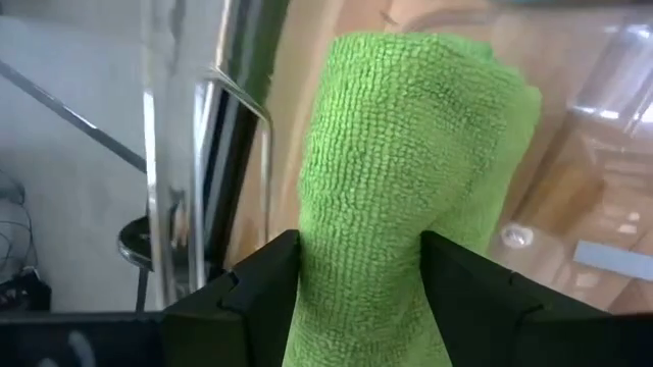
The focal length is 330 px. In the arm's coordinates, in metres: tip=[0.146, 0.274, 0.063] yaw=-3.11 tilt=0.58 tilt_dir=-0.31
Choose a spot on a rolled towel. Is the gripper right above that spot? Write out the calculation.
Rolled towel: pixel (409, 174)
Spot straight below the gripper: (360, 243)
Error right in the picture ≈ 0.018 m
Error up in the picture ≈ 0.024 m
Picture right, in the arm's axes = (cos(yaw), sin(yaw)) = (cos(-3.11), sin(-3.11)) = (-1.000, -0.032)
Picture up, in the arm's axes = (-sin(yaw), cos(yaw)) = (0.032, -1.000)
Move = error right × picture right + error up × picture up = 0.018 × (-1.000, -0.032) + 0.024 × (0.032, -1.000) = (-0.017, -0.025) m
New position = tip + move = (0.146, 0.274) + (-0.017, -0.025) = (0.129, 0.249) m
Distance to move = √((-0.017)² + (-0.025)²) = 0.030 m
Lined up (within 0.02 m)? 0.030 ≥ 0.02, so no
